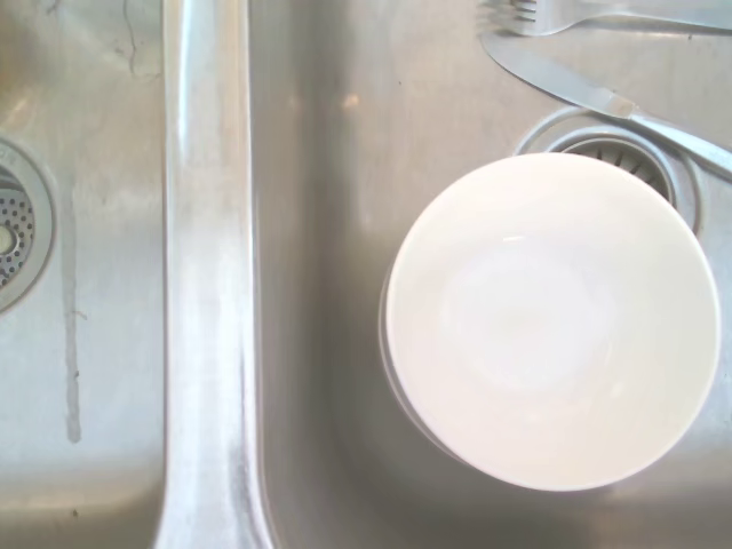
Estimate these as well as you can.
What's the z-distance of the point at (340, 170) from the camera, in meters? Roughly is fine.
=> 0.42m
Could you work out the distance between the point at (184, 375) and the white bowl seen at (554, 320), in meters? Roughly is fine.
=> 0.19m
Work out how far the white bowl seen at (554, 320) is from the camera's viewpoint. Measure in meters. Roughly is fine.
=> 0.34m
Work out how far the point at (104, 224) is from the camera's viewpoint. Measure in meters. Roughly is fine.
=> 0.42m
